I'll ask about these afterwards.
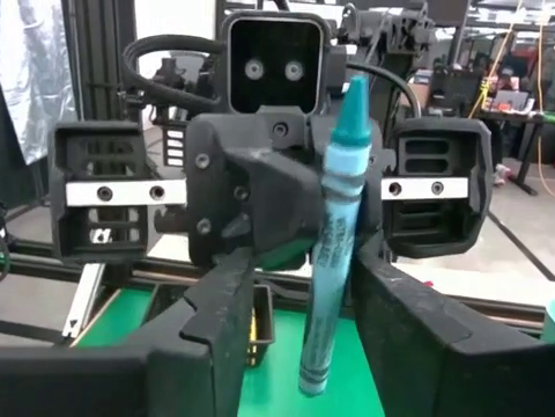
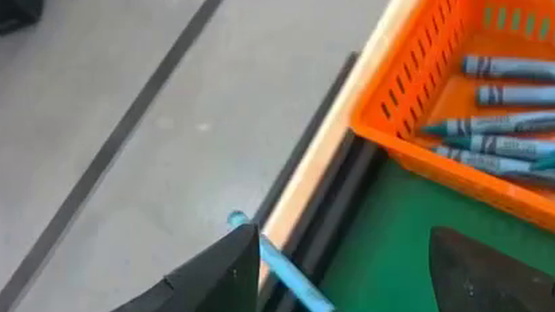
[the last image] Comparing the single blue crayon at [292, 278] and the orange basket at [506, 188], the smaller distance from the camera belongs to the orange basket.
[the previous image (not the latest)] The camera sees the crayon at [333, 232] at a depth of 0.1 m.
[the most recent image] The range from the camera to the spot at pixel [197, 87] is 1.4 m.
